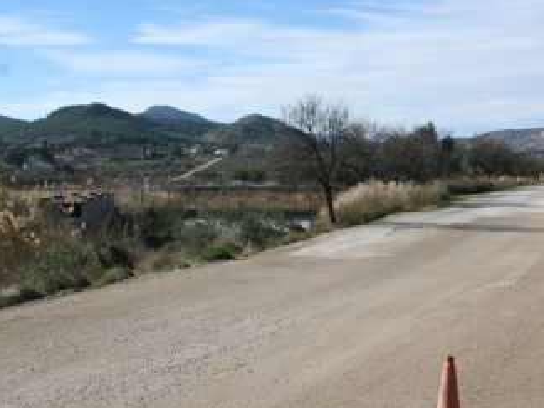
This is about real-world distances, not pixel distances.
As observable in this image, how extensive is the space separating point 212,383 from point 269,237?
13.4 meters

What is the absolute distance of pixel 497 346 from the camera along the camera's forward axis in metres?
7.99

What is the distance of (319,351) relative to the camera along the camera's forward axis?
8107 millimetres

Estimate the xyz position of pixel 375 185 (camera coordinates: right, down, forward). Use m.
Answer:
(4.15, -0.74, 34.04)

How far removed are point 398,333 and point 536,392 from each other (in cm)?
247

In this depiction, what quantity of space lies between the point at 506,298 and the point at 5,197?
33.6 feet

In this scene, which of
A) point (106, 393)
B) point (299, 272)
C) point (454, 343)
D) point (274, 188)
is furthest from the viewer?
point (274, 188)

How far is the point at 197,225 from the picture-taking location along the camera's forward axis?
20972 millimetres

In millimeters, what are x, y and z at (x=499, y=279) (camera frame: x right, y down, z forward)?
(3391, 1124, 12439)

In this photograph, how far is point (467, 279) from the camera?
41.3 ft

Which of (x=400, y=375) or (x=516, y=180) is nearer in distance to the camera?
(x=400, y=375)

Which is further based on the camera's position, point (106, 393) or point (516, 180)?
point (516, 180)

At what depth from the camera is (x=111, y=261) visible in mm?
15476

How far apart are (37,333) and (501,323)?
509cm

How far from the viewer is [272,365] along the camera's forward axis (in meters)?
7.64

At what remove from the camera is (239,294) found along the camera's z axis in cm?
1177

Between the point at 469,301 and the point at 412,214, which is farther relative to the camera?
the point at 412,214

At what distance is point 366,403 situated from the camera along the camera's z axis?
6.36m

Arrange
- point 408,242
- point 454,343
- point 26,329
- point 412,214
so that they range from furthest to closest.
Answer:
point 412,214, point 408,242, point 26,329, point 454,343

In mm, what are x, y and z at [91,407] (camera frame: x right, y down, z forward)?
(-1375, 1556, 6573)

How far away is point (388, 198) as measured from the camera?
31.6 m

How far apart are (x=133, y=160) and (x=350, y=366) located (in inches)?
2771

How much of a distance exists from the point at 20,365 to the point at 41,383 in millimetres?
797
